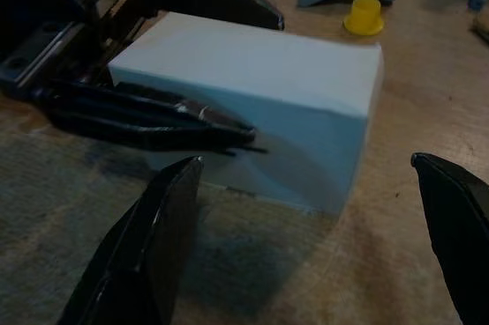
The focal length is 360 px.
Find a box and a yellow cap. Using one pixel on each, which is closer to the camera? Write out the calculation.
Box: pixel (265, 84), depth ≈ 12.2 cm
Yellow cap: pixel (364, 15), depth ≈ 25.1 cm
Compare the depths: 12.2 < 25.1
Closer to the camera: box
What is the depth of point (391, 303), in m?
0.130
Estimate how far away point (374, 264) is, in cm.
14.1
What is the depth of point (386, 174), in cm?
17.0
